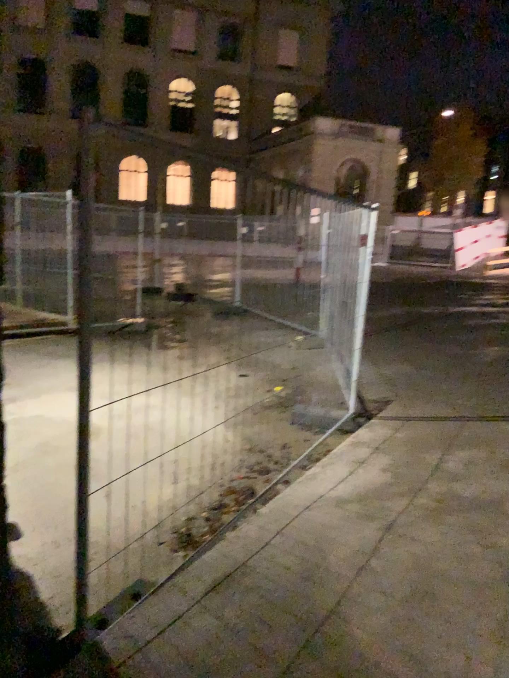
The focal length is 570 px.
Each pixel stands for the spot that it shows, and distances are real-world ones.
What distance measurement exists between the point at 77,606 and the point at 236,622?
22.5 inches

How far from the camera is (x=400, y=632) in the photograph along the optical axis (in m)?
2.12

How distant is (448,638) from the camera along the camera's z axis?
2117 millimetres

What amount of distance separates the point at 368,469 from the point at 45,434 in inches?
96.2

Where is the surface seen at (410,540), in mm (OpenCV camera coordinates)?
(796, 1057, 2859)

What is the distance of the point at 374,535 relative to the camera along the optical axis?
2883mm

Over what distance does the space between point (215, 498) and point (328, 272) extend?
180cm

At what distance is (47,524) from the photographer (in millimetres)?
3129

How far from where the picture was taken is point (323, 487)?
137 inches

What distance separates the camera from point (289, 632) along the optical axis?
80.7 inches

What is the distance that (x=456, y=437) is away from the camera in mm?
4719

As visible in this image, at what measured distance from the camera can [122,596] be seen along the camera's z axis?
90.3 inches

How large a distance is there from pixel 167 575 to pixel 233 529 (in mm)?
522

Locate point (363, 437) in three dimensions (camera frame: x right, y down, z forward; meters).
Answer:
(0.89, 0.86, 4.59)

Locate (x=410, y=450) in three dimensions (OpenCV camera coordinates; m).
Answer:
(1.20, 0.91, 4.32)

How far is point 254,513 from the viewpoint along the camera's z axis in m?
3.05

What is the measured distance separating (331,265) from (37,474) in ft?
8.18
